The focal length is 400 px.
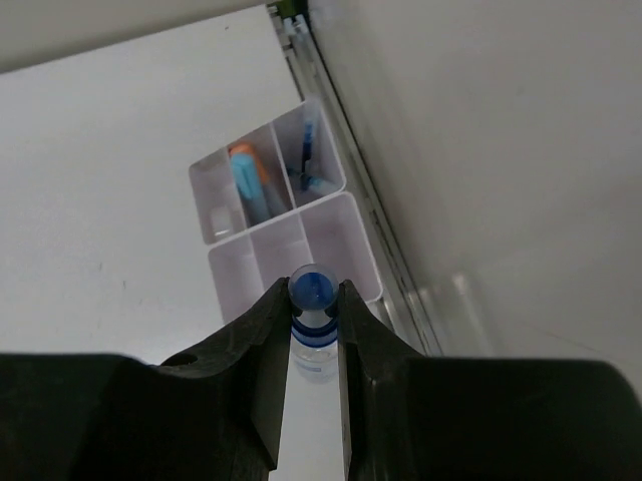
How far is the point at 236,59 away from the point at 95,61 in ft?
0.614

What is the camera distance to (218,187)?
1.499 feet

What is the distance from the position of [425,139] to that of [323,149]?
0.334ft

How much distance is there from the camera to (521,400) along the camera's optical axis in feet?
0.104

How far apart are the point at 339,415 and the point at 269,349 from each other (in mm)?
55

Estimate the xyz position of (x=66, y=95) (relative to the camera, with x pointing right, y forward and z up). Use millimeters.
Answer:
(-342, 506, 185)

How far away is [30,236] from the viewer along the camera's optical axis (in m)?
0.461

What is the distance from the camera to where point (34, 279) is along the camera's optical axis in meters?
0.449

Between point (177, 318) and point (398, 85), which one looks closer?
point (398, 85)

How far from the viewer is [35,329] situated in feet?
1.429

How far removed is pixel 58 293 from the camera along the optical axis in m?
0.445

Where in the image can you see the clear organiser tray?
(351,214)

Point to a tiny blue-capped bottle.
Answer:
(313, 346)

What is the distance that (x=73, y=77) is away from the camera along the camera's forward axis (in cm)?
51.3

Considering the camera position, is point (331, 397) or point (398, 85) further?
point (398, 85)

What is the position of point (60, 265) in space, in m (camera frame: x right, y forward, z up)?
(-0.313, 0.453, -0.032)

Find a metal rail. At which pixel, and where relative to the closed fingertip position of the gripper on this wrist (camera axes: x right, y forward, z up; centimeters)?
[391, 252], offset (8.5, 35.6, 0.1)

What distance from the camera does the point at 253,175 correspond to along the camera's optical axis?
0.380 m

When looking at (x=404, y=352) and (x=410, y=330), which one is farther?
(x=410, y=330)

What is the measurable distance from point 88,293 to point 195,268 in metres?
0.123
